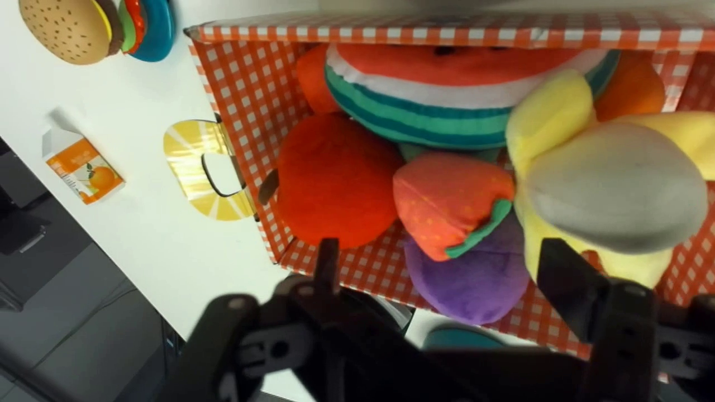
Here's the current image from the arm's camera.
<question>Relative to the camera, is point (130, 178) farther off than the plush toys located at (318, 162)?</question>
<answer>Yes</answer>
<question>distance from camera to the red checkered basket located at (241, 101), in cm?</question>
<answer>It's 24.7 cm away.</answer>
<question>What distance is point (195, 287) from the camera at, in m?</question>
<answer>The depth is 0.685 m.</answer>
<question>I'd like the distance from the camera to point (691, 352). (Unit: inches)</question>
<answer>Roughly 4.4 in.</answer>
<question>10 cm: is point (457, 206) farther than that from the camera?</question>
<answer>Yes</answer>
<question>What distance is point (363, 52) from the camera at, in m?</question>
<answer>Close to 0.197 m.</answer>
